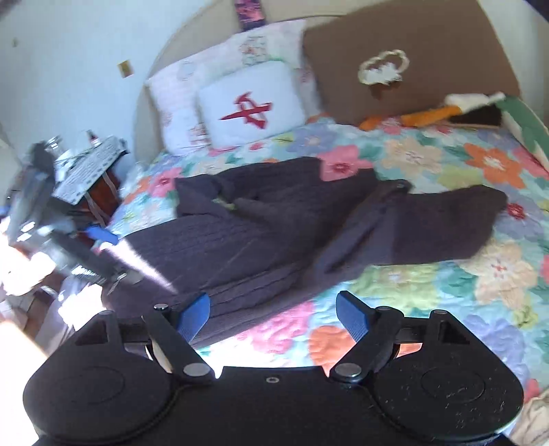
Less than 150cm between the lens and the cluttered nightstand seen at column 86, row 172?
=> Yep
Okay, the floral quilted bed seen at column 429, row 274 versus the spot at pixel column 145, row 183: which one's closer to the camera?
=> floral quilted bed seen at column 429, row 274
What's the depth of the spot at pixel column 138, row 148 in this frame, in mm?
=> 1086
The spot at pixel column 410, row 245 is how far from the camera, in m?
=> 0.369
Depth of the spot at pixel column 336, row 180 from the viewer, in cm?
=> 54.4
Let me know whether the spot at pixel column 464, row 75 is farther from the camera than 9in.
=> Yep
